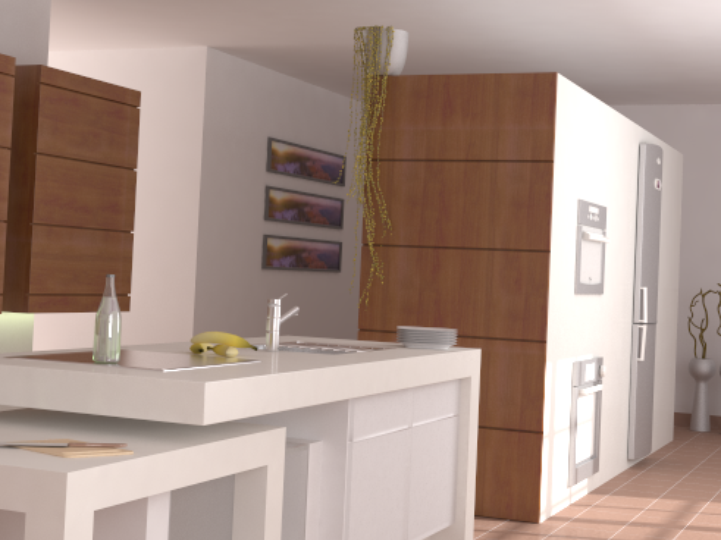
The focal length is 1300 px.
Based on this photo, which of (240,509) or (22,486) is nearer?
(22,486)

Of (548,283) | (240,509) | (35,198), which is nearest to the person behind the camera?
(240,509)

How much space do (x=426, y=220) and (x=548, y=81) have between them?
2.75 ft

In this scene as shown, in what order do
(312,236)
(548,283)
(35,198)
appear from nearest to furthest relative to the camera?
(548,283), (35,198), (312,236)

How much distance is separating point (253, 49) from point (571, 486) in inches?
147

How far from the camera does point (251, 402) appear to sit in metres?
3.23

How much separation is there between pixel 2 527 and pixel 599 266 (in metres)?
4.16

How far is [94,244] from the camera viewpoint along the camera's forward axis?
6.69 metres

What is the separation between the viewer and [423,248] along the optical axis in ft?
19.7

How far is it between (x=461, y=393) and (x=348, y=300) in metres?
5.92

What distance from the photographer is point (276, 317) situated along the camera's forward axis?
424cm

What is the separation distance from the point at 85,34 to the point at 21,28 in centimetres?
155

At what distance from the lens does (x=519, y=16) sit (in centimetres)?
707

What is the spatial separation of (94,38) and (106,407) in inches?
222

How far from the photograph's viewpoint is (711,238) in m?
10.1

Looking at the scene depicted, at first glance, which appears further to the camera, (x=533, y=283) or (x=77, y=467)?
(x=533, y=283)

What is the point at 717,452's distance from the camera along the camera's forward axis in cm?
861

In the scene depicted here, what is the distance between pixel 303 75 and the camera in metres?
9.53

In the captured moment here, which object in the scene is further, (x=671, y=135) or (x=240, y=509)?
(x=671, y=135)

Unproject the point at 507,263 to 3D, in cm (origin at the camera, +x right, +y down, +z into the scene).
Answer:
(66, -3, 586)

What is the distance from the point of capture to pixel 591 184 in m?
6.51

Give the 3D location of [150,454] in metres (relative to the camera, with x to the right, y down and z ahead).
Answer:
(-0.47, 0.41, 2.89)

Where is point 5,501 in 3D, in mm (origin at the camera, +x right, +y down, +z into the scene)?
(-720, 468, 2635)
